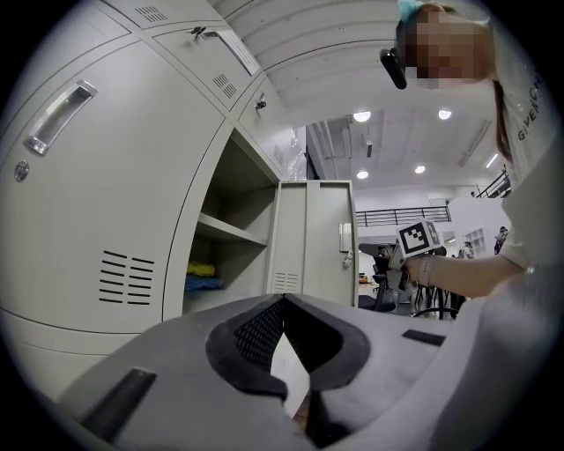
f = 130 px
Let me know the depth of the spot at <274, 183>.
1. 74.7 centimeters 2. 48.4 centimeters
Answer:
2
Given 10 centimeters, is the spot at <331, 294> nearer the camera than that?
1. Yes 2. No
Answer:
2
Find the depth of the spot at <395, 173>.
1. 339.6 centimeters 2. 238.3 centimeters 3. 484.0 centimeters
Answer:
3
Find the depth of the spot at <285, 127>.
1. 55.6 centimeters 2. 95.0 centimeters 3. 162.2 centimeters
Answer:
1
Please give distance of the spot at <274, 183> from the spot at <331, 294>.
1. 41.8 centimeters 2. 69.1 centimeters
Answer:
1
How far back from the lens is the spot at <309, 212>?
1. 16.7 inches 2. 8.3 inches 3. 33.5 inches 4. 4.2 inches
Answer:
1
